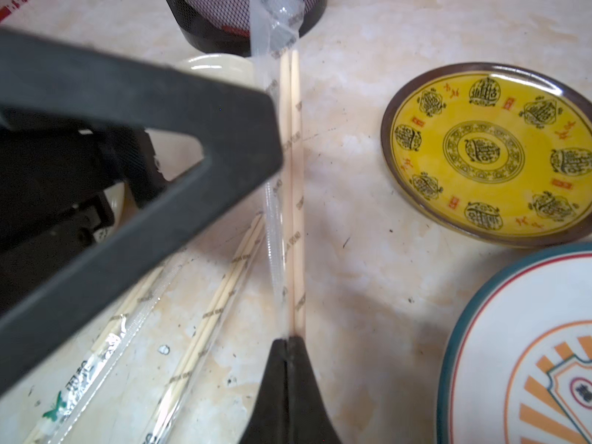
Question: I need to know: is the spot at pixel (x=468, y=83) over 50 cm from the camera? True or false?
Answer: false

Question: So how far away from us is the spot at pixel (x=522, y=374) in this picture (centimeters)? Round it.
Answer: About 14 cm from the camera.

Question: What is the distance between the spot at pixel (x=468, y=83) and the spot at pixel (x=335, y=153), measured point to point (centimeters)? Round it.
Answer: It comes to 13 cm.

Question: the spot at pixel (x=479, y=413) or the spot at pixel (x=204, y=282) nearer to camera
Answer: Going with the spot at pixel (x=479, y=413).

